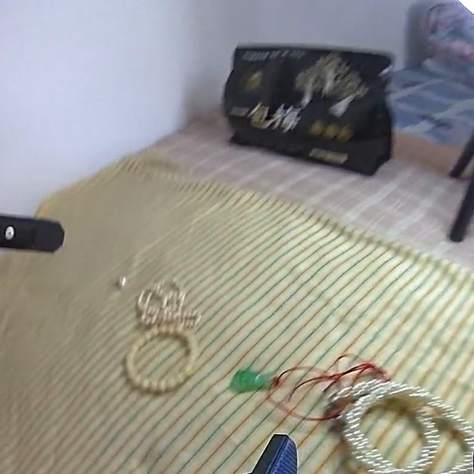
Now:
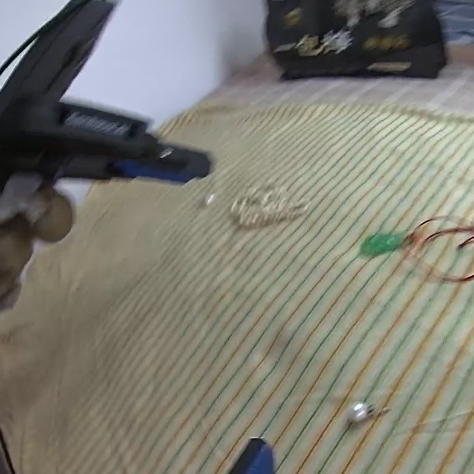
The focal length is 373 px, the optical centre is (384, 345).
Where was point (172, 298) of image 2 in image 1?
[76, 380]
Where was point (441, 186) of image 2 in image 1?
[321, 324]
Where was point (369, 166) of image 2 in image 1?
[265, 285]
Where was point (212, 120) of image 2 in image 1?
[153, 176]
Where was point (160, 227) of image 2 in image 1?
[79, 295]
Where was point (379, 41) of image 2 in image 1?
[324, 127]
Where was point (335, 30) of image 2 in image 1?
[287, 105]
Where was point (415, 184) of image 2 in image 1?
[298, 316]
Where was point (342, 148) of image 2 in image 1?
[248, 255]
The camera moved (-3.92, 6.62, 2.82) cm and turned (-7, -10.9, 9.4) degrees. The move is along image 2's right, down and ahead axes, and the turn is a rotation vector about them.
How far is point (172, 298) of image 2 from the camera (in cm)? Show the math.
Same point in image 1: (76, 380)
Lens distortion: too large to triangulate
Estimated depth ≈ 23.1 cm
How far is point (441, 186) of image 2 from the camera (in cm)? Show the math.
Same point in image 1: (321, 324)
Lens distortion: too large to triangulate
Estimated depth ≈ 24.2 cm
